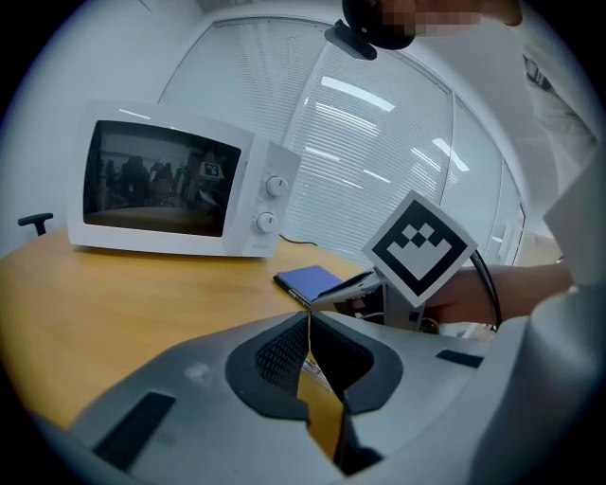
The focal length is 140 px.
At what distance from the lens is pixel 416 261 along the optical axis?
83mm

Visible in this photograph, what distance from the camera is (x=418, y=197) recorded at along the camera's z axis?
0.083m

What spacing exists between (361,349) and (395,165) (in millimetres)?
974

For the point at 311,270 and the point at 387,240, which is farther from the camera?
the point at 311,270

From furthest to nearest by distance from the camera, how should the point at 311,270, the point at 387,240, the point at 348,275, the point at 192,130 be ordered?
the point at 348,275 > the point at 311,270 > the point at 192,130 > the point at 387,240

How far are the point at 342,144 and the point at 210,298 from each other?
860 millimetres

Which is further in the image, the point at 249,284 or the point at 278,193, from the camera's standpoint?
the point at 278,193

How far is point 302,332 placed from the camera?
9.0 cm

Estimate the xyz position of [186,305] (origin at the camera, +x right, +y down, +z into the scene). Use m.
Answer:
(-0.150, 0.080, 0.142)

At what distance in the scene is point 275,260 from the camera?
0.360 metres

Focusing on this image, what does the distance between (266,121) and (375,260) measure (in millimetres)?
878

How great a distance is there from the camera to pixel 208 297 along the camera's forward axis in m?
0.170

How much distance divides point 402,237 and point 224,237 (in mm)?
268

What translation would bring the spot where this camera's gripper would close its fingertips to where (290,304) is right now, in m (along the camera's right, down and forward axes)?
(-0.032, 0.047, 0.109)

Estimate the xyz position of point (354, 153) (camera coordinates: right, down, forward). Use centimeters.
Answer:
(27.2, -48.6, 69.1)

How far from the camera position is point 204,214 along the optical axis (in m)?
0.212

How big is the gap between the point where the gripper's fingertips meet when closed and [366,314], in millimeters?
68

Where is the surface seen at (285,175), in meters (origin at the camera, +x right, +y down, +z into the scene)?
(-0.039, -0.134, 0.272)

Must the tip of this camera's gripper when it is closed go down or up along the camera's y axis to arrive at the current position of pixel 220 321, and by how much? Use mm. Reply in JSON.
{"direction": "down", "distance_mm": 42}

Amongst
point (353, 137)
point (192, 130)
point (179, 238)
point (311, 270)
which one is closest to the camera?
point (192, 130)

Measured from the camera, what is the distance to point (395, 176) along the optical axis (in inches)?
28.64

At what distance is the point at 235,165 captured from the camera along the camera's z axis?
8.32 inches

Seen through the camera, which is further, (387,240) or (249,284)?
(249,284)

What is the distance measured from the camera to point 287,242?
1.820 feet

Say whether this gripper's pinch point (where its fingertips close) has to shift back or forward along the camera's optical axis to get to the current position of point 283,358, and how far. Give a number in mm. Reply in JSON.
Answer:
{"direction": "back", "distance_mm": 42}

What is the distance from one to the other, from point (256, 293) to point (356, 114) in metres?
0.983

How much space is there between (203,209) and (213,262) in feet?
0.351
